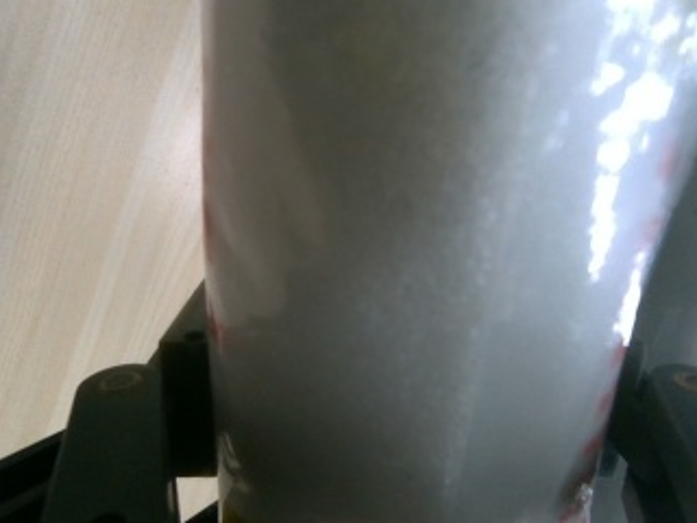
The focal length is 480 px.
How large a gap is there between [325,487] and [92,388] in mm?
37

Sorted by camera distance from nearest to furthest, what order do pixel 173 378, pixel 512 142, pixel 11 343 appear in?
1. pixel 512 142
2. pixel 173 378
3. pixel 11 343

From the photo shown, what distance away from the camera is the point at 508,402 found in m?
0.058

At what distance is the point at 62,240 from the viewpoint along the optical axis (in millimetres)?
192

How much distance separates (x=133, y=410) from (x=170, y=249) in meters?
0.207

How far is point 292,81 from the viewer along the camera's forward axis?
48 mm

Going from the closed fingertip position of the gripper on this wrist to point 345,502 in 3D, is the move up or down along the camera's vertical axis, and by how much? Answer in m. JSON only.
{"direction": "down", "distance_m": 0.025}

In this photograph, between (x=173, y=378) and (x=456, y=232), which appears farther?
(x=173, y=378)

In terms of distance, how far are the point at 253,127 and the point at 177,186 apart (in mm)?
209

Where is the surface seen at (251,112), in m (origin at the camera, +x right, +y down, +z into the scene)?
(-0.011, -0.016, 0.052)

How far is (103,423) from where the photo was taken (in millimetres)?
61

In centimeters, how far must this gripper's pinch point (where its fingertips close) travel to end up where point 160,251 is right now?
17.4

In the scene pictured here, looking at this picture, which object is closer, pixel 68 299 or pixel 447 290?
pixel 447 290

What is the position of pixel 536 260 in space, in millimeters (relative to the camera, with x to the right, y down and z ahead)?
(21, 0, 53)

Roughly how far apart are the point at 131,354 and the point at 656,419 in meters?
0.255

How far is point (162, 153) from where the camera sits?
8.88 inches

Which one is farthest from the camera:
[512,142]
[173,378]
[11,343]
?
[11,343]

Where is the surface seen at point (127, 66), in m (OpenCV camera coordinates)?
(-0.091, -0.080, 0.190)

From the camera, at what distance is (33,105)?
162mm

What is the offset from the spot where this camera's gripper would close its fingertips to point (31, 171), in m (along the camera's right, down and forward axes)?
(-0.122, -0.040, 0.057)

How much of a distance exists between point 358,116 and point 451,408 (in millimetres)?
35

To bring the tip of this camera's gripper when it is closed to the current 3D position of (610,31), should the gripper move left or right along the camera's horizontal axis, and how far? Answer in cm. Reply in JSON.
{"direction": "right", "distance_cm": 2.0}

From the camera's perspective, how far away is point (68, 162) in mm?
182

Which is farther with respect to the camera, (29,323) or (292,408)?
(29,323)

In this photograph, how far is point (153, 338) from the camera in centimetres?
27.2

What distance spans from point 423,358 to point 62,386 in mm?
226

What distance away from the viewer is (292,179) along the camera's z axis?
5.1 cm
